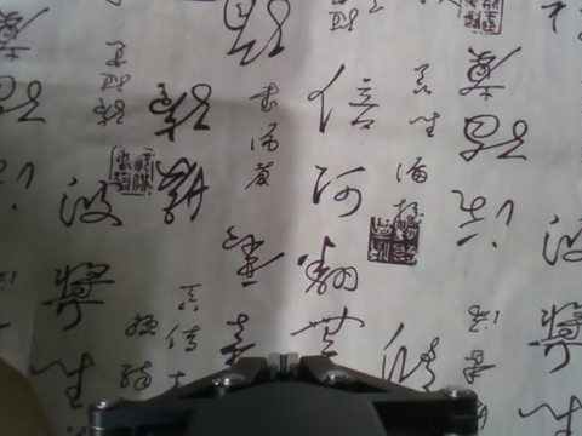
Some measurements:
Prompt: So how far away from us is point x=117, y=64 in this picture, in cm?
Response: 35.6 centimeters

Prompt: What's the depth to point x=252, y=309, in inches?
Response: 13.7 inches

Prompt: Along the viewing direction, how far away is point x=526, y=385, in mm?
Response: 343 millimeters

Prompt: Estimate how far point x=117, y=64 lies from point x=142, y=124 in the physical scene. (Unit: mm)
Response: 42 millimeters

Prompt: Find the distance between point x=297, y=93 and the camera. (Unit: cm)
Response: 35.3 centimeters

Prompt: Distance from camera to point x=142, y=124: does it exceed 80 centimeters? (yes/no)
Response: no

